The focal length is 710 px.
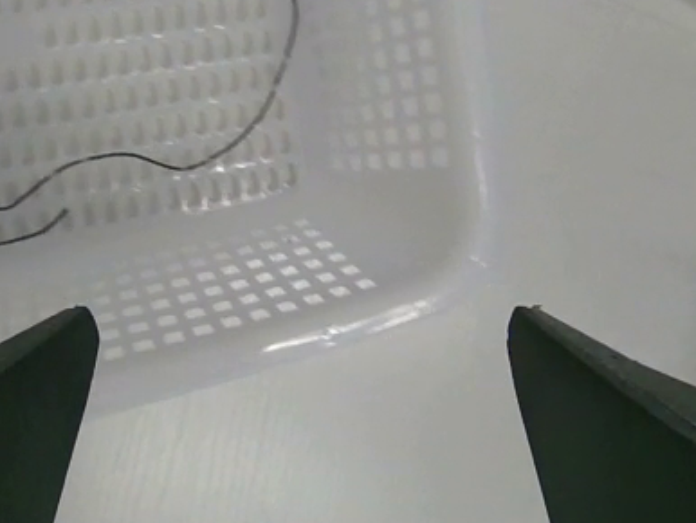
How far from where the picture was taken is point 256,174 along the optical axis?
0.331 metres

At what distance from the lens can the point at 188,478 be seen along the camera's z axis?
34.4 cm

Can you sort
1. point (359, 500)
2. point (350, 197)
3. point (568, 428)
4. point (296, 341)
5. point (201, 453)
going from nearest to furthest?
point (568, 428) < point (296, 341) < point (350, 197) < point (201, 453) < point (359, 500)

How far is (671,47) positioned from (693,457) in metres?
0.393

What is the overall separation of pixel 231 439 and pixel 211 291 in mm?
109

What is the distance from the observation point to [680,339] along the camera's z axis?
1.468ft

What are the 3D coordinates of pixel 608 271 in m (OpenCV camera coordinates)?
(0.151, 0.005, 0.419)

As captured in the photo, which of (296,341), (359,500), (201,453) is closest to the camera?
(296,341)

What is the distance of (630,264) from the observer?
42.5cm

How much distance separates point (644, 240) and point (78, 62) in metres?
0.327

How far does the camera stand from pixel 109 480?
0.330 m

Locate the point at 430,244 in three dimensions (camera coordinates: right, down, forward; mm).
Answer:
(31, -7, 273)

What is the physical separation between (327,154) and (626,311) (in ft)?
0.706

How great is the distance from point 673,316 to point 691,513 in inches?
15.52

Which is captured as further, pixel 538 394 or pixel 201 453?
pixel 201 453

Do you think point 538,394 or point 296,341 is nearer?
point 538,394

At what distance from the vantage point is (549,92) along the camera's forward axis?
38.9 cm

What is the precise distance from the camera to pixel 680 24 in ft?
1.361

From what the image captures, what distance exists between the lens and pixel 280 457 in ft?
1.182

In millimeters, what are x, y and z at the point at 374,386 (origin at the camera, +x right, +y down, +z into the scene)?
(13, 65, 374)

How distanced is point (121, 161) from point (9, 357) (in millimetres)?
214

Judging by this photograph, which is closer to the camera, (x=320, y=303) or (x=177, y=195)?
(x=320, y=303)

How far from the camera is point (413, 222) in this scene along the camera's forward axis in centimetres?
28.3
